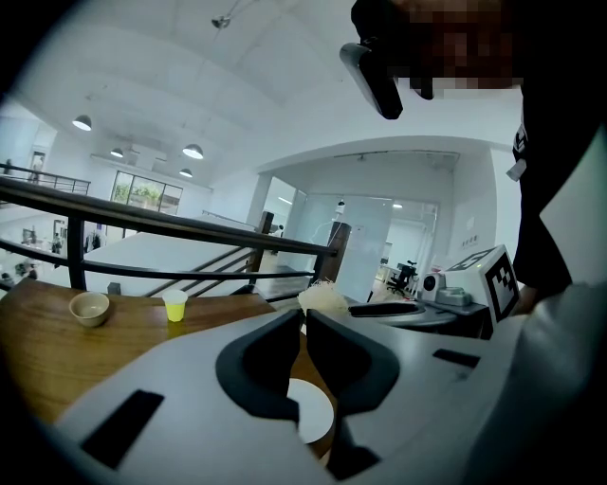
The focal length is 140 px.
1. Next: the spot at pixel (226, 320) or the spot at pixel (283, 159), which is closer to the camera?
spot at pixel (226, 320)
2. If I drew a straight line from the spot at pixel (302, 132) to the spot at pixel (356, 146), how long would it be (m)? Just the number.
1.09
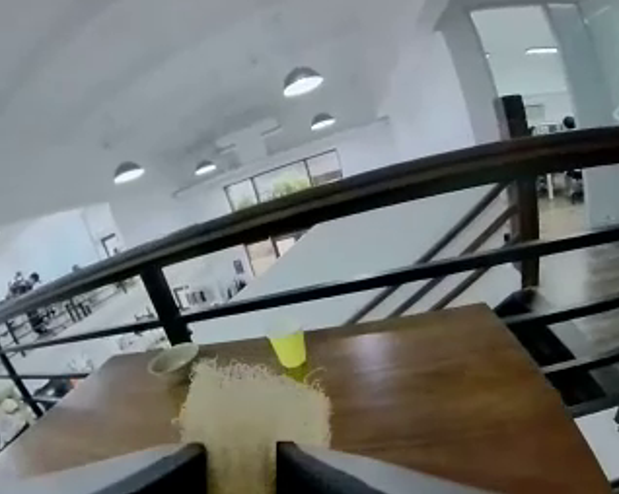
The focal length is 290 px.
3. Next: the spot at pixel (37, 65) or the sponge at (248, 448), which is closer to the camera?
sponge at (248, 448)
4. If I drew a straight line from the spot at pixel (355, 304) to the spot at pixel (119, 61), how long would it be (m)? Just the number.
4.19
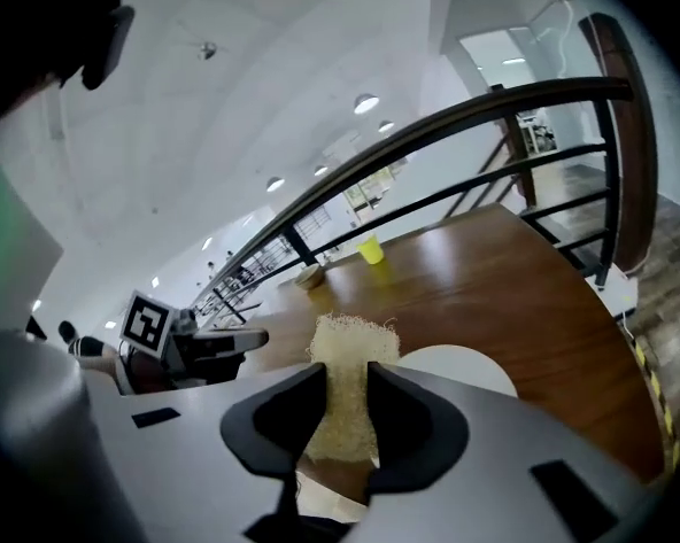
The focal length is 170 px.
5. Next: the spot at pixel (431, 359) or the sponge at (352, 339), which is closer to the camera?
sponge at (352, 339)
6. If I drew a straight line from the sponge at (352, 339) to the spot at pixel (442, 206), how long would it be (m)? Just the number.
2.12
